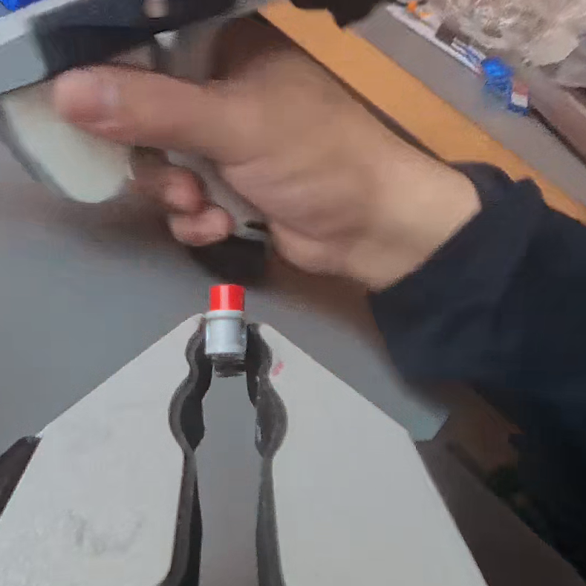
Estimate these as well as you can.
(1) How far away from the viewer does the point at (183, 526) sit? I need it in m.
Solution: It's about 0.075 m away.
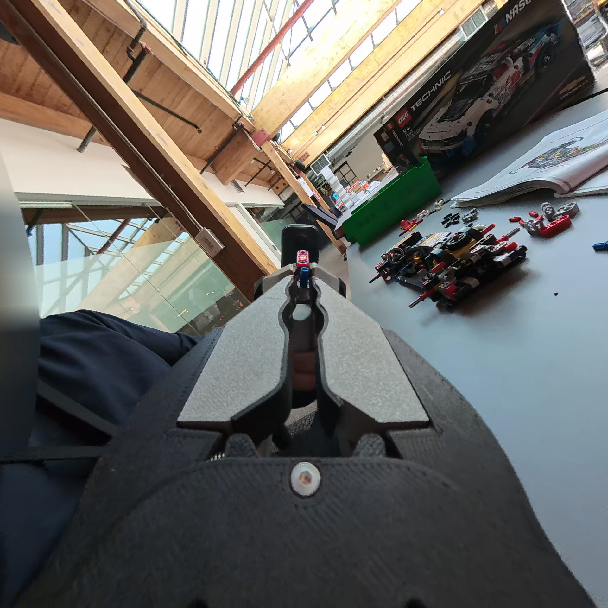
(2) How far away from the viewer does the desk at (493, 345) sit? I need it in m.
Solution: It's about 0.191 m away.
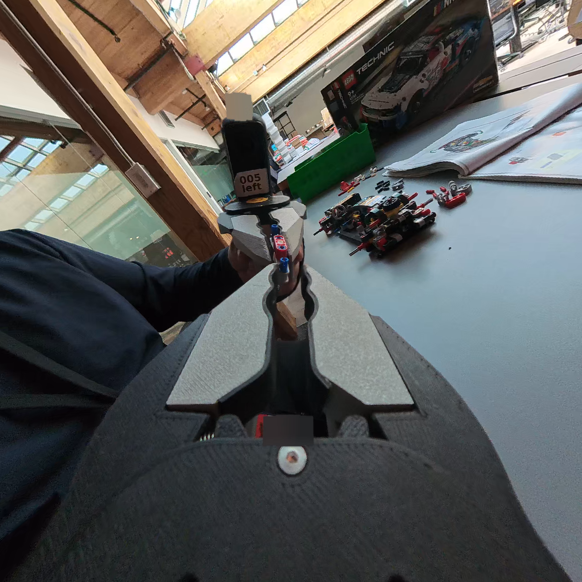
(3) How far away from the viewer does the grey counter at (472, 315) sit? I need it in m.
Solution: It's about 0.187 m away.
